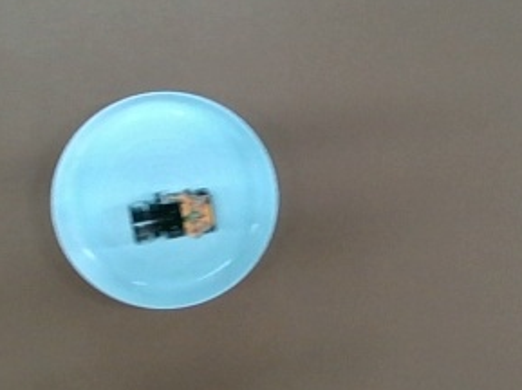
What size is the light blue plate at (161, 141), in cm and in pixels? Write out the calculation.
Physical size ≈ 18.7 cm
Opposite edges: (51, 200), (277, 200)
Size in pixels = 277 - 51 = 226 px
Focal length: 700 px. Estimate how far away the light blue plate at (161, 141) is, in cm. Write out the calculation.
Distance from the camera = focal length * physical size / size in pixels = 700 * 18.7 / 226 = 57.9 cm
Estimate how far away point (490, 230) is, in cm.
62.4
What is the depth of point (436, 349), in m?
0.648
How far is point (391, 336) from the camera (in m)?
0.641
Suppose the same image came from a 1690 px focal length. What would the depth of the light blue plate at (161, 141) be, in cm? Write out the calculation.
Distance from the camera = focal length * physical size / size in pixels = 1690 * 18.7 / 226 = 139.8 cm
